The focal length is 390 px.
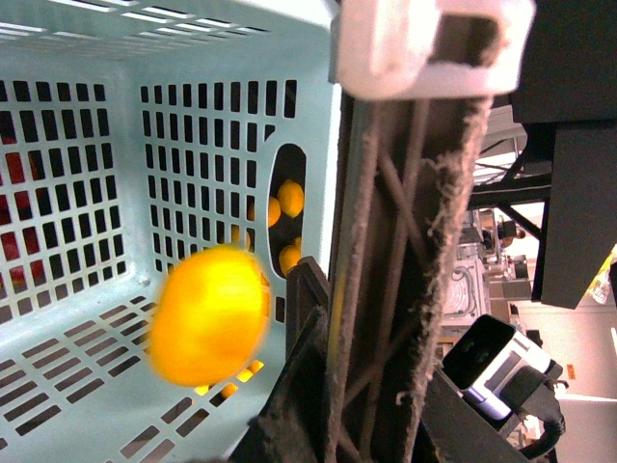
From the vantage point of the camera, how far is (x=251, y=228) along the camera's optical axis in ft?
0.976

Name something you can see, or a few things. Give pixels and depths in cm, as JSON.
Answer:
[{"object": "brown handle", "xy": [405, 242], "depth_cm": 6.3}]

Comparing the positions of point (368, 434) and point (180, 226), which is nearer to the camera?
point (368, 434)

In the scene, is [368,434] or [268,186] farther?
[268,186]

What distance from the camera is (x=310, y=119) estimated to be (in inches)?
9.36

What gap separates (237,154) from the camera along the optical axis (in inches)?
11.07

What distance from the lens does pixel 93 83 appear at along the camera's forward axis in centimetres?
28.9

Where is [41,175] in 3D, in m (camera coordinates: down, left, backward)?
(-0.044, 0.193, -0.277)

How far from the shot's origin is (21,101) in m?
0.256

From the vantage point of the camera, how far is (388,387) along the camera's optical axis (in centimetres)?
6.3

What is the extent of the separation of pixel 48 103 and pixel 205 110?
10.8 centimetres

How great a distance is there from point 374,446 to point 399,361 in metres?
0.015

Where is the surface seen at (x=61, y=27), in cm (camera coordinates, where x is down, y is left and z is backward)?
(-9.9, 11.8, -18.2)

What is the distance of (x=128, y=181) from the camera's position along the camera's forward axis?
0.335 m

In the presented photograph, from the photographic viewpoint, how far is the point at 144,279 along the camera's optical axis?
1.211ft

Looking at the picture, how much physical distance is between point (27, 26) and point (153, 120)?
0.127 m

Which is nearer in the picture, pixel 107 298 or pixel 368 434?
pixel 368 434

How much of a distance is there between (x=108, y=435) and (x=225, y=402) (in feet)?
0.245
